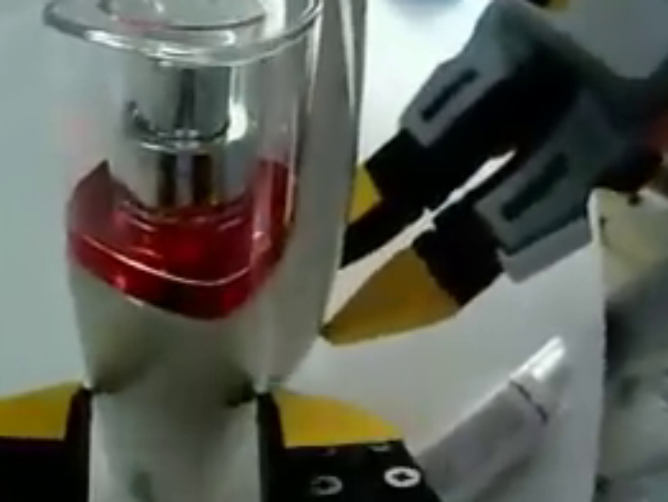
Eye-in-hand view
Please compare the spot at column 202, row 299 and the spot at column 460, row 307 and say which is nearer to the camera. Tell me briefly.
The spot at column 202, row 299, it seems.
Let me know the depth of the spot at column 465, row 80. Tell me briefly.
7.3 inches from the camera.
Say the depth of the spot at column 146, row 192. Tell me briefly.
The depth is 3.3 inches.
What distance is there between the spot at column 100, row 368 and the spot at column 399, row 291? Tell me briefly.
About 3.8 inches apart.
